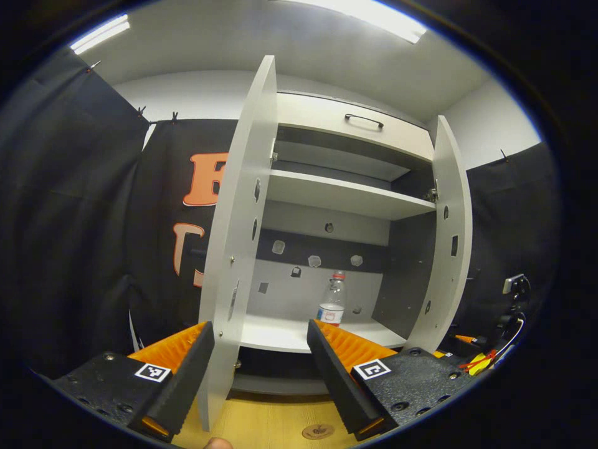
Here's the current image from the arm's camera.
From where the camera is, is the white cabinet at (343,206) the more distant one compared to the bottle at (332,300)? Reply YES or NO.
YES
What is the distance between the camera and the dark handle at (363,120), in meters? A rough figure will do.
0.49 meters
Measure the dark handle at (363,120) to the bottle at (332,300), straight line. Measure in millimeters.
552 millimeters
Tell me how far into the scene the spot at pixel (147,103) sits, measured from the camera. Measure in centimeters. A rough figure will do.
80 centimeters
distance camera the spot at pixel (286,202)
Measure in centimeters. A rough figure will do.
70 centimeters
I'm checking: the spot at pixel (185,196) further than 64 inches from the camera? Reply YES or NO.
NO
